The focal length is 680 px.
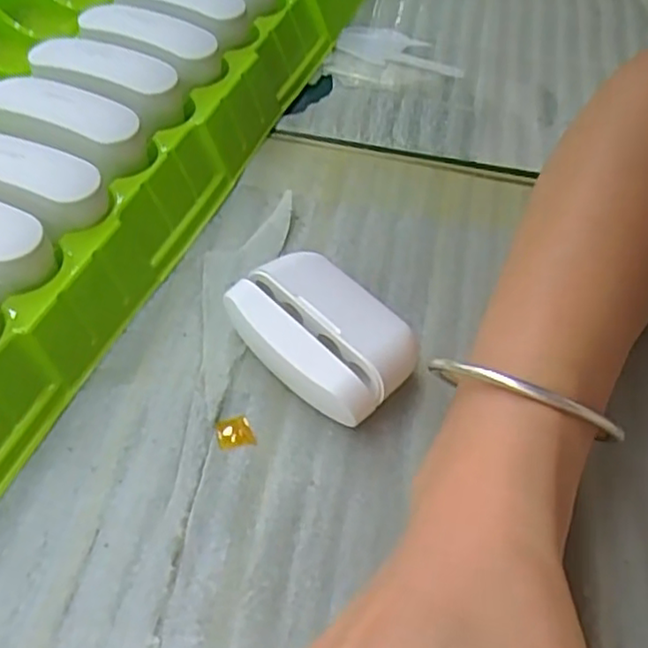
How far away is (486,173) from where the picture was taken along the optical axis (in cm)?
31.4

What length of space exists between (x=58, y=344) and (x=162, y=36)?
0.488ft

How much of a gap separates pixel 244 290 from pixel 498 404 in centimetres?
9.5

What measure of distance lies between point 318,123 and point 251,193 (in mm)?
56

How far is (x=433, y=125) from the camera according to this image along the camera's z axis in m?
0.324

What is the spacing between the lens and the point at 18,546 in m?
0.200

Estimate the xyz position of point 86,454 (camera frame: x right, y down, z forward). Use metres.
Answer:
(-0.076, 0.042, 0.219)

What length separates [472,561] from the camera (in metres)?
0.151

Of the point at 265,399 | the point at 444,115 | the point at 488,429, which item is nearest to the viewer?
the point at 488,429

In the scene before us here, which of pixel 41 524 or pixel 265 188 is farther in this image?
pixel 265 188

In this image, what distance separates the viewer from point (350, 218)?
0.284m

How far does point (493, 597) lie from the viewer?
0.474 ft

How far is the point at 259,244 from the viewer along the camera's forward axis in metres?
0.273

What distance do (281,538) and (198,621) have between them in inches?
1.28

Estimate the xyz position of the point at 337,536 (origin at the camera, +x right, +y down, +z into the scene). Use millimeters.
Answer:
(4, 65, 208)

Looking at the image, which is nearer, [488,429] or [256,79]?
[488,429]

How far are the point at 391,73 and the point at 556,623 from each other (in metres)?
0.276

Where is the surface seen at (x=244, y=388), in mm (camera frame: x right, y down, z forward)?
(-27, 22, 235)

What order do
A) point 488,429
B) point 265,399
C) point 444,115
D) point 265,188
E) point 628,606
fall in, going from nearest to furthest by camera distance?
point 488,429 → point 628,606 → point 265,399 → point 265,188 → point 444,115

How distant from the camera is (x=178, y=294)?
0.260 meters

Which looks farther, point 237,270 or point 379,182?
point 379,182

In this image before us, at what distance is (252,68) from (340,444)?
176mm

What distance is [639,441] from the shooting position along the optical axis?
229mm
